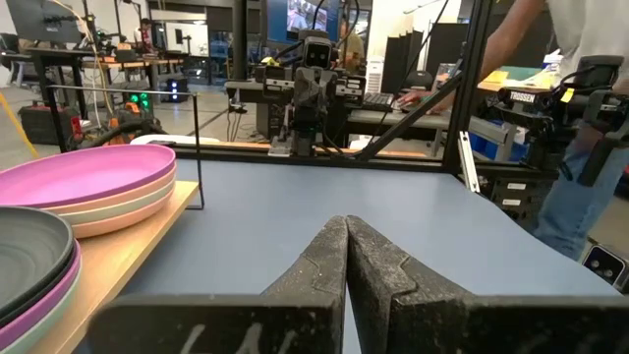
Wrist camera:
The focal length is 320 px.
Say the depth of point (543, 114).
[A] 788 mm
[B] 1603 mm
[A]

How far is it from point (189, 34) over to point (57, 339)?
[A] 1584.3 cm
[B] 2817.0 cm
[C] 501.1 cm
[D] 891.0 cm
[C]

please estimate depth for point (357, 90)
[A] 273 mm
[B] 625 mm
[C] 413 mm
[B]

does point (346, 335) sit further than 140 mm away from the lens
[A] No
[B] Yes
[B]

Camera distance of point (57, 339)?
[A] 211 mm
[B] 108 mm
[A]

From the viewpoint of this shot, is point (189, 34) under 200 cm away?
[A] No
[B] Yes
[A]

